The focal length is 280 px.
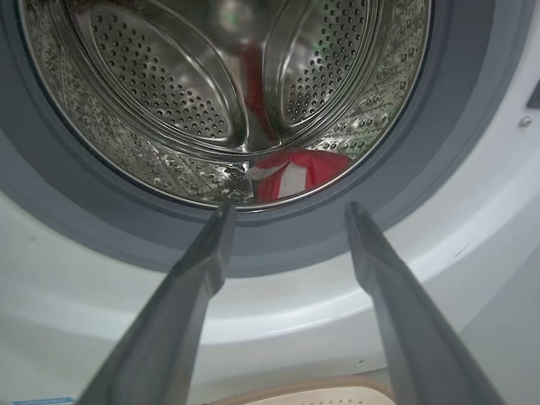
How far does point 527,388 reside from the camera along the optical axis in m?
0.437

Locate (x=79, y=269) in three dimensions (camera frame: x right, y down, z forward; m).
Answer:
(-0.155, 0.054, 0.237)

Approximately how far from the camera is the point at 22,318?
23.6 cm

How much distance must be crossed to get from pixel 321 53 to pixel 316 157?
0.834ft

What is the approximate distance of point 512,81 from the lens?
17.1 centimetres

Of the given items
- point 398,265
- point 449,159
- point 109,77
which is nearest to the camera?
point 398,265

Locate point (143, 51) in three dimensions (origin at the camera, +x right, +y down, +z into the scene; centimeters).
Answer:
(-22.0, -26.3, 49.0)

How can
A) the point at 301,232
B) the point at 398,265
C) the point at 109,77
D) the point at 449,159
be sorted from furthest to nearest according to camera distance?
the point at 109,77, the point at 301,232, the point at 449,159, the point at 398,265

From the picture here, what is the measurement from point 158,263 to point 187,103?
15.87 inches

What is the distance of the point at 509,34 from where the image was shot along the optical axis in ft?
0.484

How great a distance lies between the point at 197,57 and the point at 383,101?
13.31 inches

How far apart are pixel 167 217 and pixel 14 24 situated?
174 mm

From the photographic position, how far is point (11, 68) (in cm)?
17.4

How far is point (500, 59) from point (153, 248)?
0.281 metres

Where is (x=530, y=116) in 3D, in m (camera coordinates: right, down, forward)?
(0.199, -0.066, 0.188)

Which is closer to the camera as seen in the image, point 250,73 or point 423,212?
point 423,212

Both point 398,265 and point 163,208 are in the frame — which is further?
point 163,208

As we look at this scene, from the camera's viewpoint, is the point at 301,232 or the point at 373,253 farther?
the point at 301,232

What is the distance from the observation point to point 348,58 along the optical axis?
53.2 centimetres

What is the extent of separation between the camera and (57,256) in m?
0.226

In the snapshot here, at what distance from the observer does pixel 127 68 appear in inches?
19.90

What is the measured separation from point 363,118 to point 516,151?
1.074 feet

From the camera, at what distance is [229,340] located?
0.305 metres
